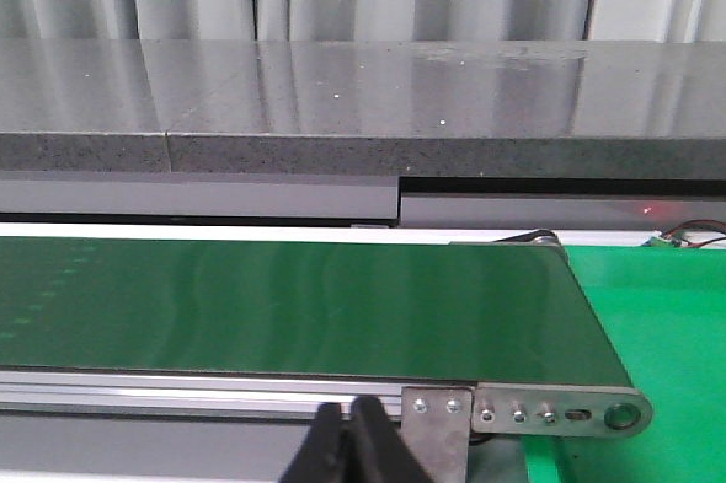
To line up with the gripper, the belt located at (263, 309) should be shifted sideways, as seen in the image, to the right.
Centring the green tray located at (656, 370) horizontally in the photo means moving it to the left.
